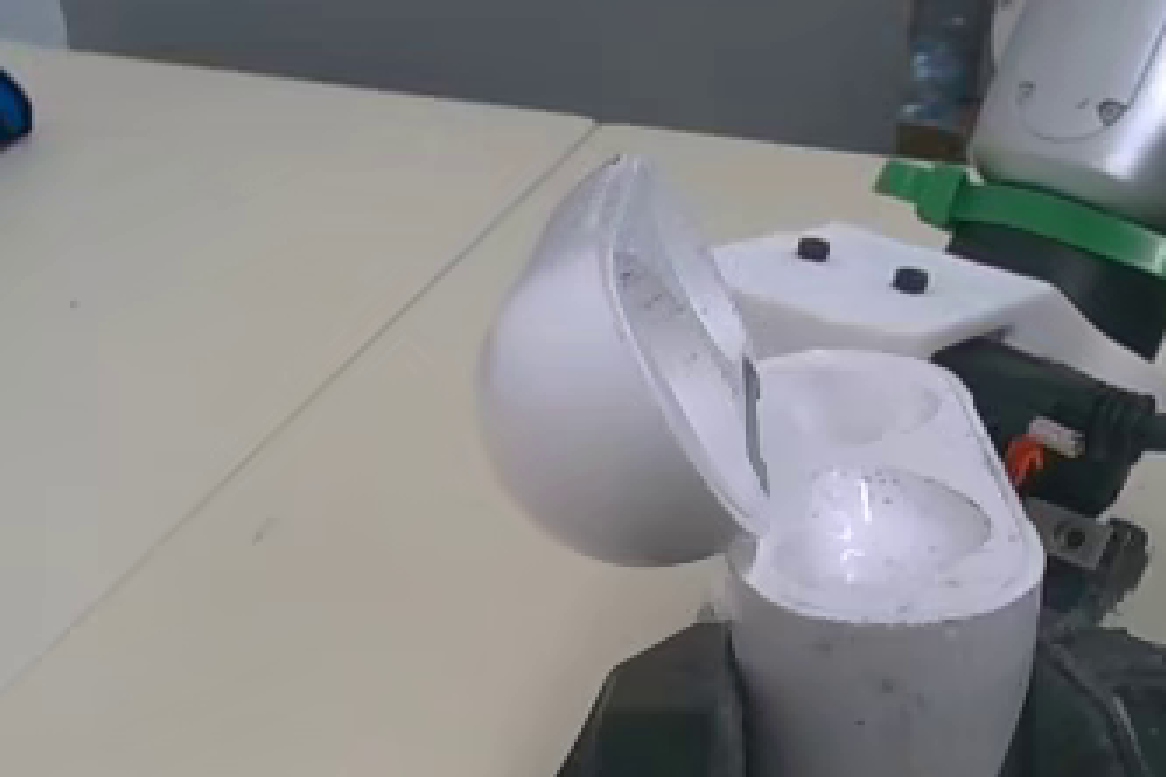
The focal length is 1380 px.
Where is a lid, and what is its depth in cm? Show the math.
Position in the image: (618, 386)
Edges: (546, 236), (695, 557)
Size in the image = √((695 − 546)² + (557 − 236)²) = 354 px
Real size ≈ 2.5 cm
Distance = focal length × real size ÷ size in the image = 1380 × 2.5 ÷ 354 = 9.7 cm
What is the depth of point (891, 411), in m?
0.101
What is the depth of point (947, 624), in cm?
8.0
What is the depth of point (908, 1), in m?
0.770
